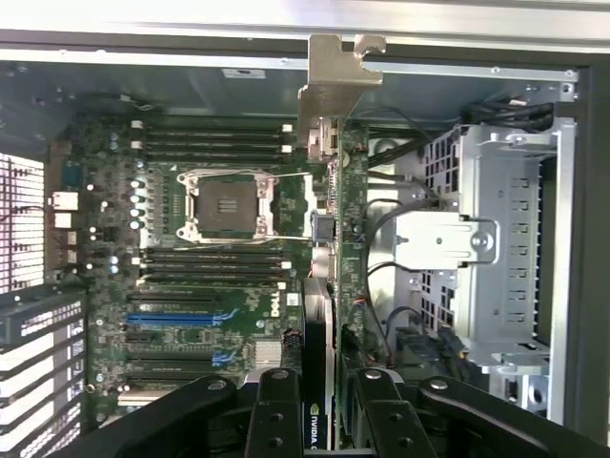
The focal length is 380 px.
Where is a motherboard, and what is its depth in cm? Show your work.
Location: (197, 229)
Edges: (63, 270), (360, 270)
Size in pixels = 360 − 63 = 297 px
True size ≈ 29.8 cm
Depth = focal length × true size / size in pixels = 380 × 29.8 / 297 = 38.1 cm
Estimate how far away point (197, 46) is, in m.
0.235
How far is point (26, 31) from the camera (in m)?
0.229
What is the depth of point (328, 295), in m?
0.151
